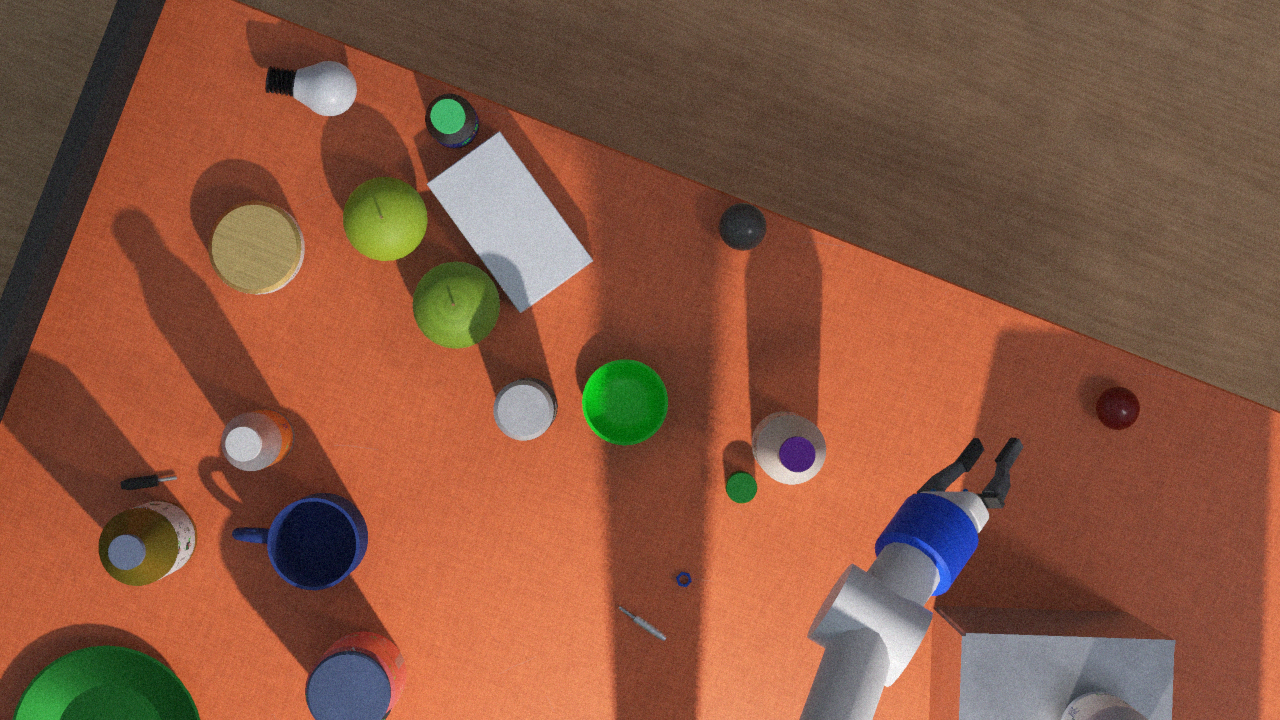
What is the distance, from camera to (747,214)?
263.9 cm

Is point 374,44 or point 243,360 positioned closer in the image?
point 243,360

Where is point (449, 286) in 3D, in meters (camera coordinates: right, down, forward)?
(-0.171, -0.066, 2.610)

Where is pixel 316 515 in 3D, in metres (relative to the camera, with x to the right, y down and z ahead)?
(-0.297, 0.143, 2.679)

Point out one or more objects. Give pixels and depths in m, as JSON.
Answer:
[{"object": "box", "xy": [510, 222], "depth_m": 2.645}, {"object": "bottle", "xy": [452, 121], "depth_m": 2.573}]

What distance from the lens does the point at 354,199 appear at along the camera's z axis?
2.622 m

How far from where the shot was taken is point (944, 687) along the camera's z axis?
2563mm

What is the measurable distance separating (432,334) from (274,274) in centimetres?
15.6

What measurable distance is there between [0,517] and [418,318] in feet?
1.422

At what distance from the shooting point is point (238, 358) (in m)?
2.681

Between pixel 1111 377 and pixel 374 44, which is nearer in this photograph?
pixel 1111 377

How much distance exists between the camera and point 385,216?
2610mm

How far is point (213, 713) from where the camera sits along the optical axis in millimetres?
2685

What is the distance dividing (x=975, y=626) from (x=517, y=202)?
0.564 meters

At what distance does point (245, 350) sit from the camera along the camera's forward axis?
2681mm

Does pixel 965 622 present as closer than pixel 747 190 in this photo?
Yes

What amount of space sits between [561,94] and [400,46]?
0.205 meters

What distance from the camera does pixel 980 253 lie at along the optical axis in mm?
3560
